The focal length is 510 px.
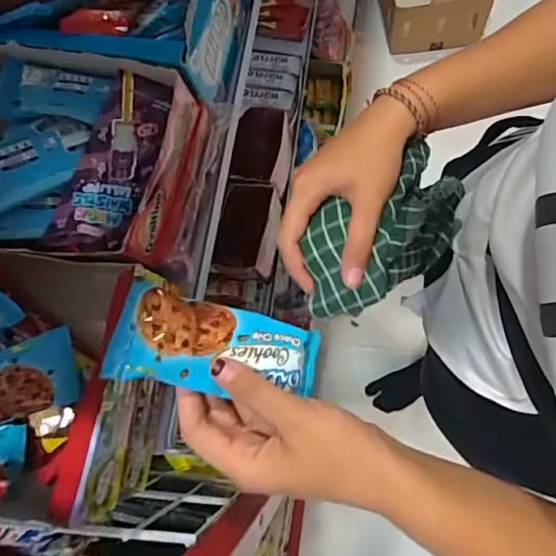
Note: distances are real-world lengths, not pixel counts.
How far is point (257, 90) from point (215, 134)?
464 mm

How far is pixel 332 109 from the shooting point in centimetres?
126.7

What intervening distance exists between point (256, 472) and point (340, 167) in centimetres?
19.1

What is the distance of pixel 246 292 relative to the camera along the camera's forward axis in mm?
837

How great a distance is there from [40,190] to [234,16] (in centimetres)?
23.7

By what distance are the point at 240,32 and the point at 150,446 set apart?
14.88 inches

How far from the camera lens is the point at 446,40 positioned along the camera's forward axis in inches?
52.90

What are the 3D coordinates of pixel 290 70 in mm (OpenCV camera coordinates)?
(24, -378, 886)

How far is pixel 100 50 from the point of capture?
406 mm

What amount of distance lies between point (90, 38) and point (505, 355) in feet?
1.31

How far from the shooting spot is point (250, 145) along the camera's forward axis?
0.77m

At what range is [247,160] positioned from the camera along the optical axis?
2.534 ft

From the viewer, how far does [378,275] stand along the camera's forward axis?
1.153ft

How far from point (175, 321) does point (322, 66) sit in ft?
3.60

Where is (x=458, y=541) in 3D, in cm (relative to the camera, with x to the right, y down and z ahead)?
(10.1, 14.0, 29.6)

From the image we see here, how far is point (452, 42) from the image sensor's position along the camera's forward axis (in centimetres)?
136.4

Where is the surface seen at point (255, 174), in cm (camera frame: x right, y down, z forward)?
(-2.9, -16.0, 77.5)

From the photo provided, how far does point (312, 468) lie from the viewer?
29.3cm
